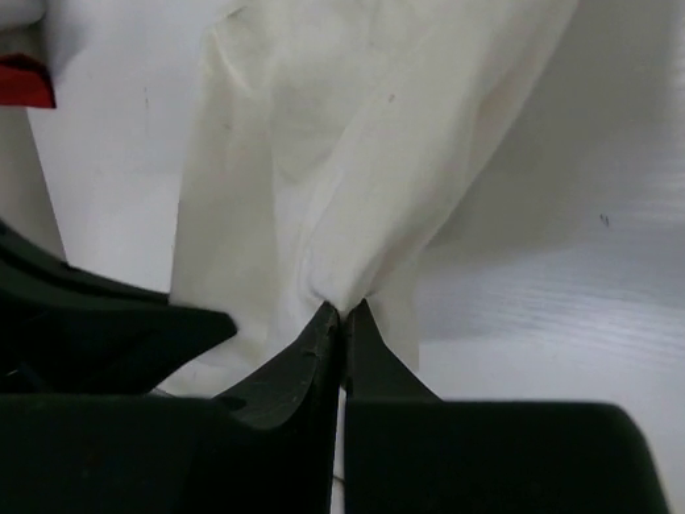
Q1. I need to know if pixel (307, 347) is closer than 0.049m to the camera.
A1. no

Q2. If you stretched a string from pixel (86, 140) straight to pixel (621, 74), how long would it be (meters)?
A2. ~0.524m

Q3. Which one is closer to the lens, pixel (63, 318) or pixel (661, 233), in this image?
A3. pixel (661, 233)

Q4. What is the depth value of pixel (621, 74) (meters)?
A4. ~0.183m

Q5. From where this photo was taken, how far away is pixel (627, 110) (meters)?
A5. ~0.185m

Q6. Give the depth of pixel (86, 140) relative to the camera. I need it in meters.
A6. ~0.549m

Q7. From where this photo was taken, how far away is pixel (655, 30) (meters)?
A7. ~0.172m

